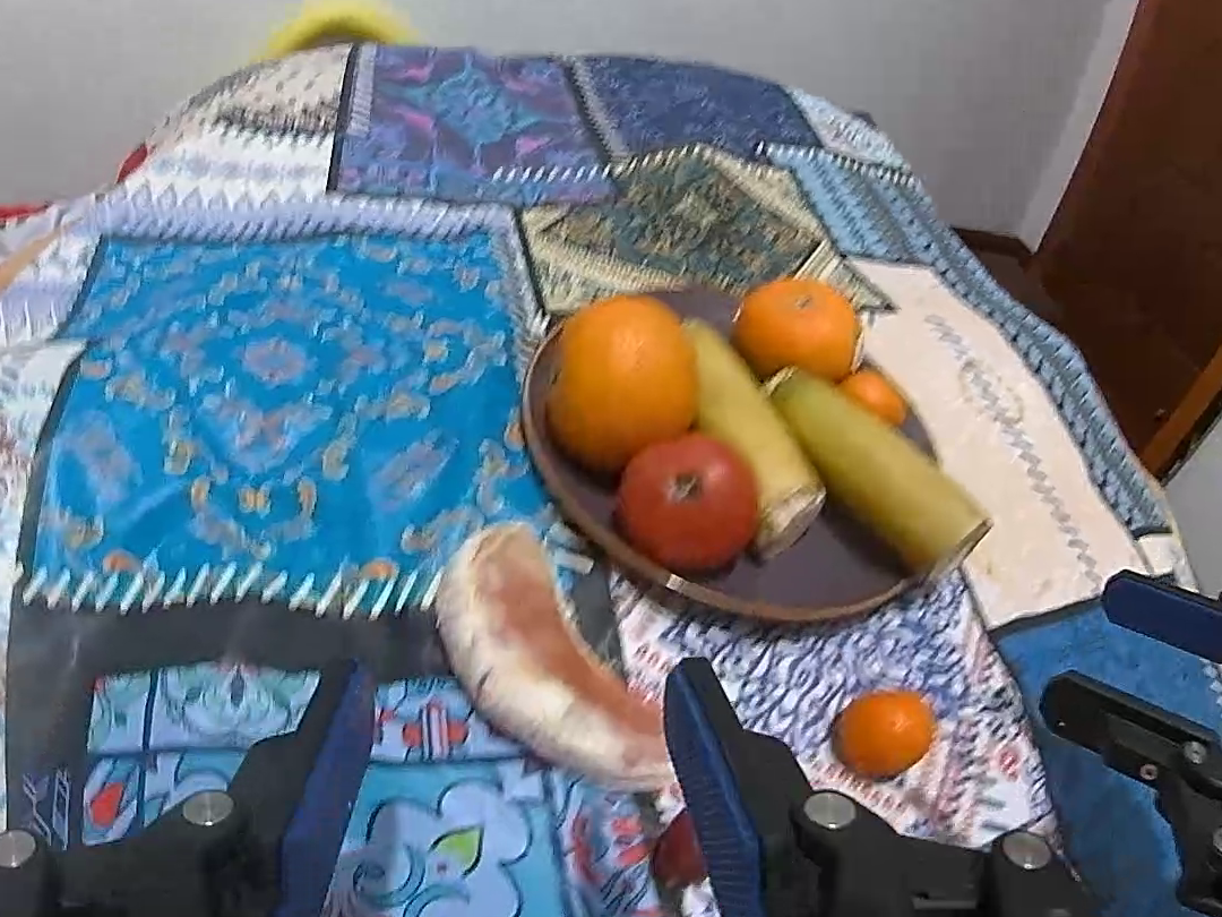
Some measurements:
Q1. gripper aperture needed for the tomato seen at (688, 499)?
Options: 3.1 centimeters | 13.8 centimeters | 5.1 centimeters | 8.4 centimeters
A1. 5.1 centimeters

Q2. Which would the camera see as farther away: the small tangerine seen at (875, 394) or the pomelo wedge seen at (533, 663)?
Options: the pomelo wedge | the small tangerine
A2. the small tangerine

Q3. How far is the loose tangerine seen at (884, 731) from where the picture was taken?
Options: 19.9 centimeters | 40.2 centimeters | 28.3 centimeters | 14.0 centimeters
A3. 19.9 centimeters

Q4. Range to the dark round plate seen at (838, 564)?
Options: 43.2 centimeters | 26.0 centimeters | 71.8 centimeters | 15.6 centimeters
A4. 26.0 centimeters

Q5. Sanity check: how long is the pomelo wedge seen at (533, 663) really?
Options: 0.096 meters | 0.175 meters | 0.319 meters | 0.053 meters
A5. 0.096 meters

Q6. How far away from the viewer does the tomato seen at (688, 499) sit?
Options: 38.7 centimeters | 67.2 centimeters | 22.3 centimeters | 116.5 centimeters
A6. 22.3 centimeters

